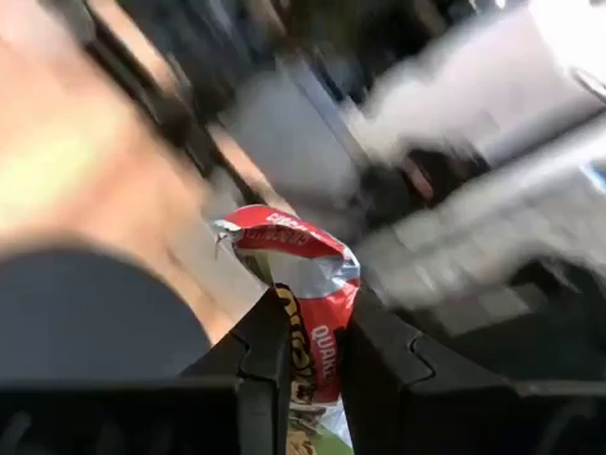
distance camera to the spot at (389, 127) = 11.2 feet.
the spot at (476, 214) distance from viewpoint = 10.4 feet.
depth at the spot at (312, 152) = 10.4 feet.
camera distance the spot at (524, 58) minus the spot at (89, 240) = 9.4 feet.
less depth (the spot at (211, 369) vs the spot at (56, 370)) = The spot at (211, 369).
